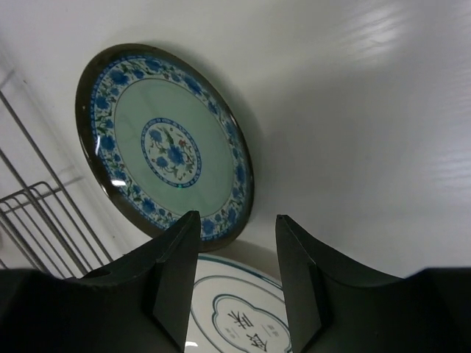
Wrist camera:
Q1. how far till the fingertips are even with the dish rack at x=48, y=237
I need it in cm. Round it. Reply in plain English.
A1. The axial distance from the jaws to the dish rack at x=48, y=237 is 12 centimeters.

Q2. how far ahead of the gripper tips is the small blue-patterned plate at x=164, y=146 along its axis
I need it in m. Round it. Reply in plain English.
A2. Depth-wise, along the approach, the small blue-patterned plate at x=164, y=146 lies in front of the fingers by 0.07 meters.

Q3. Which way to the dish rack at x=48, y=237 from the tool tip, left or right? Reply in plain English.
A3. Measured against the claw, the dish rack at x=48, y=237 lies left.

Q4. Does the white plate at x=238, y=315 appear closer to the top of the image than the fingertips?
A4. No.

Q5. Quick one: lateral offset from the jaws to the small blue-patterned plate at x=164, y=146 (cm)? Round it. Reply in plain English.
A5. Measured sideways from the fingers, the position of the small blue-patterned plate at x=164, y=146 is 5 centimeters to the left.

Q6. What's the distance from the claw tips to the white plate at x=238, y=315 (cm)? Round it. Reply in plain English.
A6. Distance from the claw tips to the white plate at x=238, y=315 is estimated at 15 centimeters.

